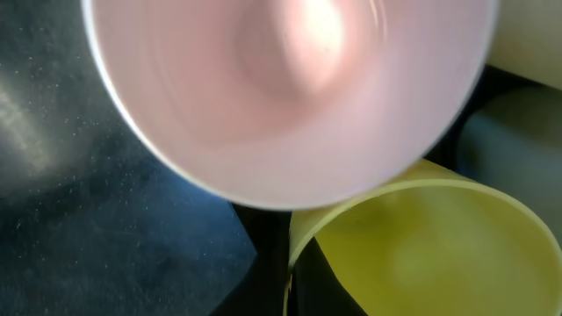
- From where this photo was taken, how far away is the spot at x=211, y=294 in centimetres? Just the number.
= 19.3
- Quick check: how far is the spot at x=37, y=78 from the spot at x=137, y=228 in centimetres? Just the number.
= 9.4
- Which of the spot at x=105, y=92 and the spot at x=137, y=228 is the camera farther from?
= spot at x=137, y=228
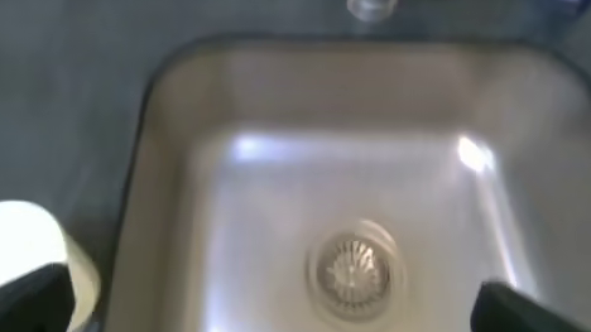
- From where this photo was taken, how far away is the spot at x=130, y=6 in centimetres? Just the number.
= 40.8
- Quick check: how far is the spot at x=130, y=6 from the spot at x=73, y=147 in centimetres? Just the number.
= 16.5
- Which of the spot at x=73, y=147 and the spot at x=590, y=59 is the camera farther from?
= spot at x=590, y=59
